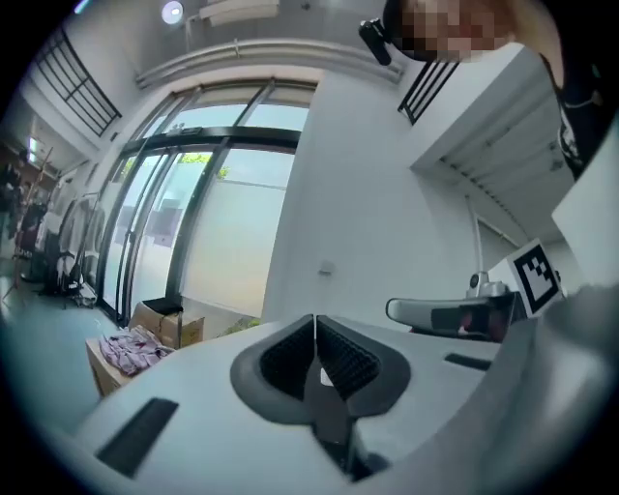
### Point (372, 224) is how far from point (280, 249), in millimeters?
It's about 708 mm.

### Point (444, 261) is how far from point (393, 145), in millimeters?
It's about 1327 mm.

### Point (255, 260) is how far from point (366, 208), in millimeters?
It's about 1008 mm.

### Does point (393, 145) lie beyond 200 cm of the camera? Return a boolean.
False

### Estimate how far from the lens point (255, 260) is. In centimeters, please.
Estimated at 121.2 cm.

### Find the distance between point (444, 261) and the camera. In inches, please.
It's about 43.5 in away.

